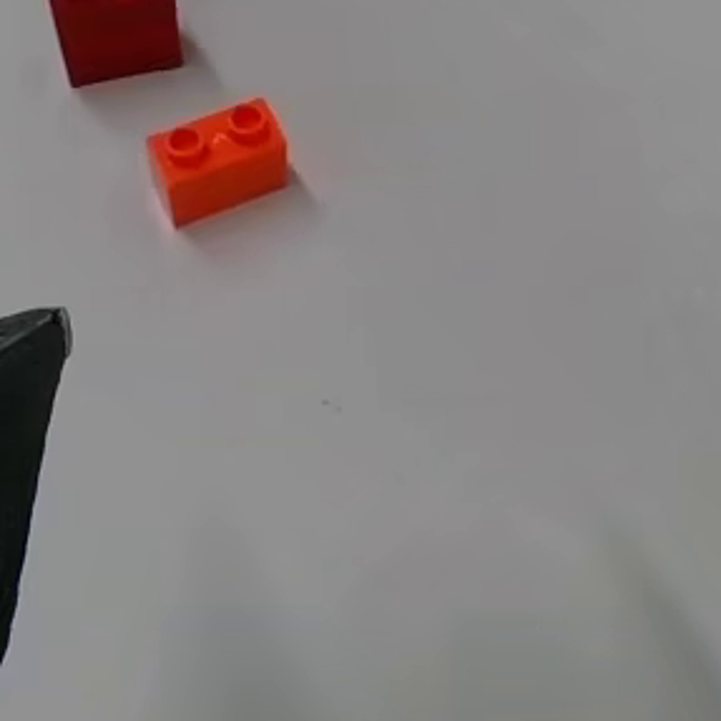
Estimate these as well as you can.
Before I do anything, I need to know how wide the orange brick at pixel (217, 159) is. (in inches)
0.9 inches
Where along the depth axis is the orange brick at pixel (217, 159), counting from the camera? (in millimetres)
236 millimetres
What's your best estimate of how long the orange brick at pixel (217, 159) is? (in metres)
0.032 metres
